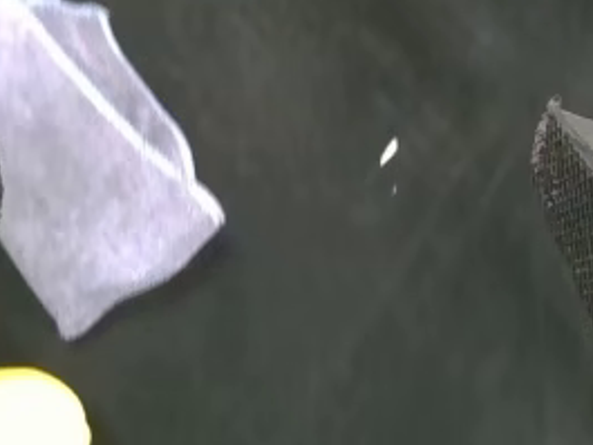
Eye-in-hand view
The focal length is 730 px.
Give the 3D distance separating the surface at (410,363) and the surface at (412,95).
roughly 17.0cm
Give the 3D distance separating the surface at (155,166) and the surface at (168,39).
roughly 10.0cm
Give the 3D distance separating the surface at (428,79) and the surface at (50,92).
roughly 25.5cm
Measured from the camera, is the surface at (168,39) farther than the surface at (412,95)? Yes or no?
no
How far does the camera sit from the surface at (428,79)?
roughly 47.3cm
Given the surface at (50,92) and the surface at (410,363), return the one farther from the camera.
the surface at (410,363)
